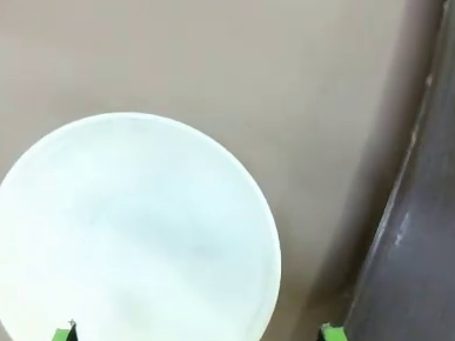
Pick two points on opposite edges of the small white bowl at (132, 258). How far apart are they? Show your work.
True size ≈ 11.2 cm
Edge pixels: (5, 178), (261, 336)
Apparent size = √((261 − 5)² + (336 − 178)²) = 301 px
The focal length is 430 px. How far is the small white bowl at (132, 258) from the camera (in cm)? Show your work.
Depth = focal length × true size ÷ apparent size = 430 × 11.2 ÷ 301 = 16.0 cm
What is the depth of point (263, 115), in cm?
19.1
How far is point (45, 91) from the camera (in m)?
0.194
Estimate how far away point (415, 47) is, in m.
0.181
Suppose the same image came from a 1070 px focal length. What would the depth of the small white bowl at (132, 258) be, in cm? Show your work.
Depth = focal length × true size ÷ apparent size = 1070 × 11.2 ÷ 301 = 39.8 cm
